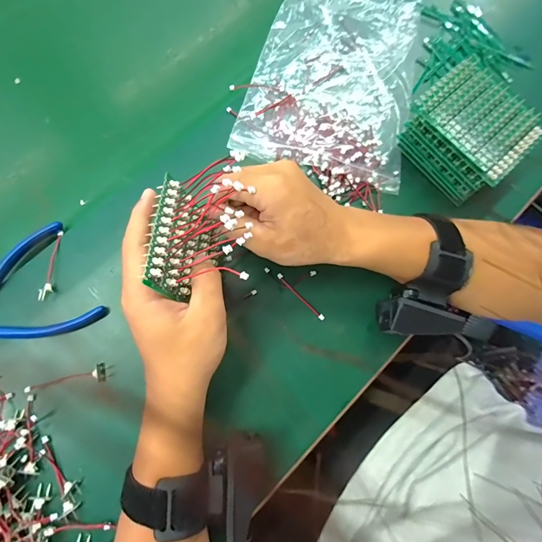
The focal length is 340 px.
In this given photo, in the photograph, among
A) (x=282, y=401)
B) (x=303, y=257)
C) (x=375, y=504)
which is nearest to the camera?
(x=303, y=257)

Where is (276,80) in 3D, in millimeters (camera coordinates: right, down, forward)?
(6, -206, 358)

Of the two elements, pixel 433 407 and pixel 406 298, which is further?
pixel 433 407

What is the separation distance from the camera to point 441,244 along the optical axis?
266 millimetres

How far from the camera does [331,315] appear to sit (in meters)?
0.316

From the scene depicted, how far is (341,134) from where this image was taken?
330 mm

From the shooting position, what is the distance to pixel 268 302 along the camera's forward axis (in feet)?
1.040

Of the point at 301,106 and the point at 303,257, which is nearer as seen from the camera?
the point at 303,257

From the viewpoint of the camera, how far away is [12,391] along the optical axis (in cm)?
28.8

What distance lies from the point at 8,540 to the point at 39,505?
0.024 m

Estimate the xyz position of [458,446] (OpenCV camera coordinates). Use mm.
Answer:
(221, 207, 417)

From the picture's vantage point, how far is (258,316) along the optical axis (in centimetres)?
31.5

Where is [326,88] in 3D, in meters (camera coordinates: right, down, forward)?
(0.060, -0.199, 0.362)

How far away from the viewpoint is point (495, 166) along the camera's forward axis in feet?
0.992

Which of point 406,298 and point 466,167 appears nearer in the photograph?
point 406,298

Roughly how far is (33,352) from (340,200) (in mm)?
315

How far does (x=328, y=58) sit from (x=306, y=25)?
0.052 m

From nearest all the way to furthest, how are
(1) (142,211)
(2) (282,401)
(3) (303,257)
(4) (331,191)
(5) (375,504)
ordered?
(1) (142,211) → (3) (303,257) → (2) (282,401) → (4) (331,191) → (5) (375,504)

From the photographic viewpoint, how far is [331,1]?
0.383m

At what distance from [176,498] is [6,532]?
14.4 cm

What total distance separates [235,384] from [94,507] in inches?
5.66

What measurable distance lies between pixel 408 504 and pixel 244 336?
0.941 ft

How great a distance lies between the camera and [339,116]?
347 mm
